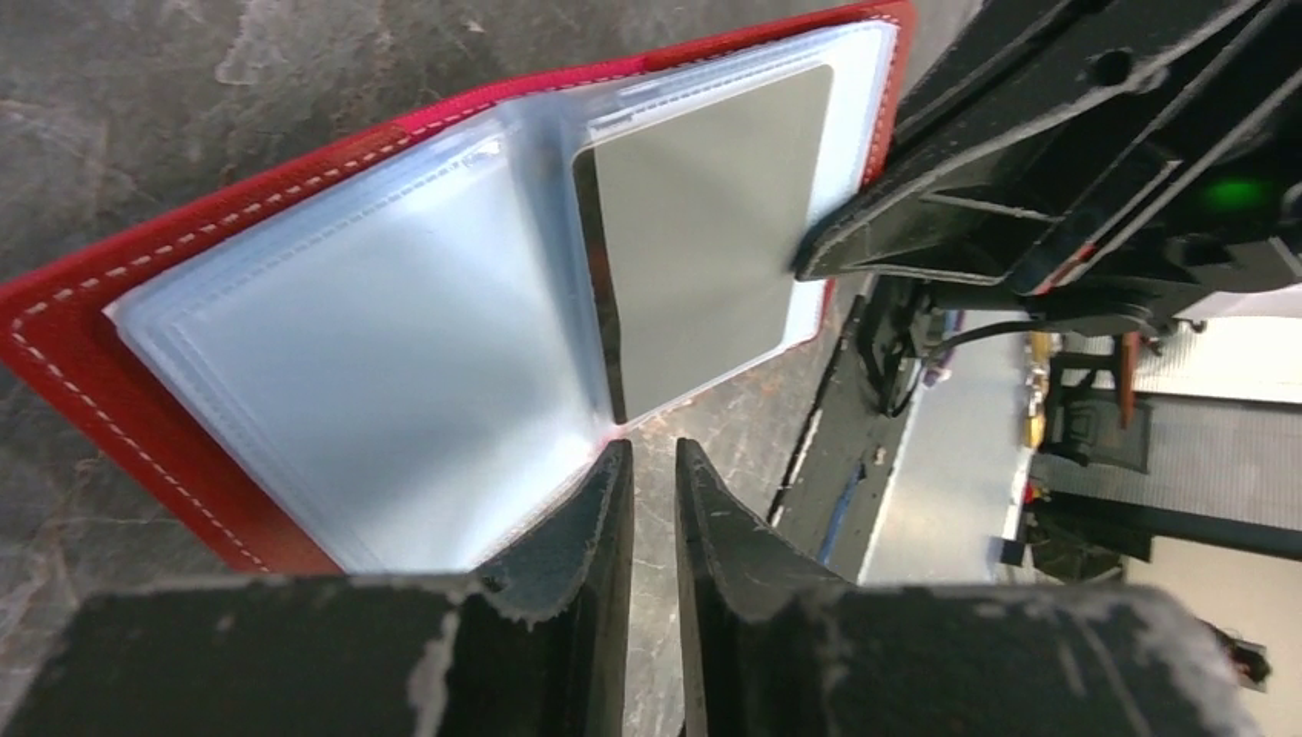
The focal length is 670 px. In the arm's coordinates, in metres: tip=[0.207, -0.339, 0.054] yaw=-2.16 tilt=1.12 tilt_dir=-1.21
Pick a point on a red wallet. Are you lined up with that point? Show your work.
Red wallet: at (65, 352)
Where the gripper would land if it went straight down: (577, 441)
Offset right in the image ~ -0.097 m
Offset up in the image ~ 0.026 m
Image right, in the arm's axes = (cos(yaw), sin(yaw)) = (cos(-2.16), sin(-2.16)) = (-0.556, -0.831)
Image up, in the arm's axes = (-sin(yaw), cos(yaw)) = (0.831, -0.556)
Move = offset right * image right + offset up * image up = -0.097 * (-0.556, -0.831) + 0.026 * (0.831, -0.556) = (0.076, 0.066) m
Target = tip + move = (0.207, -0.339) + (0.076, 0.066) = (0.283, -0.273) m
Length of the move = sqrt(0.076**2 + 0.066**2) = 0.101 m
Lined up (within 0.02 m)? 0.101 >= 0.02, so no
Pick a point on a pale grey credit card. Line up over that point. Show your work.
Pale grey credit card: at (693, 185)
Where the gripper would land if it went straight down: (577, 441)
Offset right in the image ~ -0.010 m (measured in the arm's xy plane; from this camera angle, the point appears right of the landing spot)
Offset up in the image ~ 0.055 m
Image right, in the arm's axes = (cos(yaw), sin(yaw)) = (cos(-2.16), sin(-2.16)) = (-0.556, -0.831)
Image up, in the arm's axes = (-sin(yaw), cos(yaw)) = (0.831, -0.556)
Move = offset right * image right + offset up * image up = -0.010 * (-0.556, -0.831) + 0.055 * (0.831, -0.556) = (0.051, -0.022) m
Target = tip + move = (0.207, -0.339) + (0.051, -0.022) = (0.258, -0.361) m
Length of the move = sqrt(0.051**2 + (-0.022)**2) = 0.056 m
Lined up before moving (within 0.02 m)? 0.056 >= 0.02, so no
